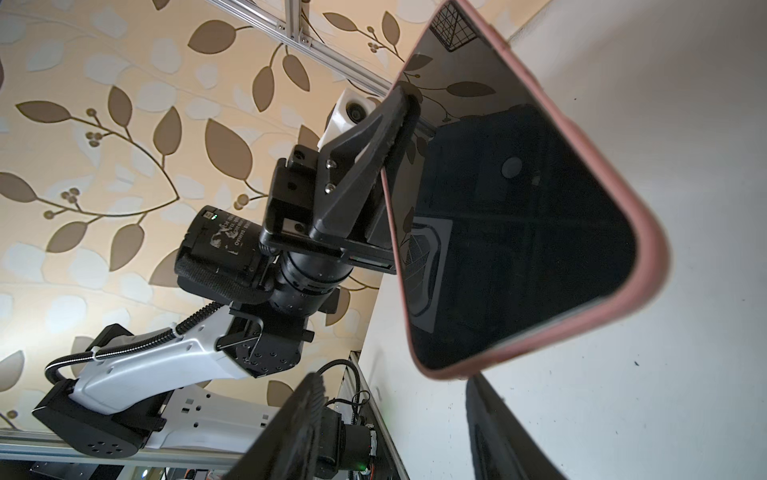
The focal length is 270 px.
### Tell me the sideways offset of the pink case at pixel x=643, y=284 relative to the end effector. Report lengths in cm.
right: 4.3 cm

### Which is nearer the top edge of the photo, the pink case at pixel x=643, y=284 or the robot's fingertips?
the pink case at pixel x=643, y=284

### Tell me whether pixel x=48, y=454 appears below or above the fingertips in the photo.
below

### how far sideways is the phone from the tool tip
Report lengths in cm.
right: 3.3 cm

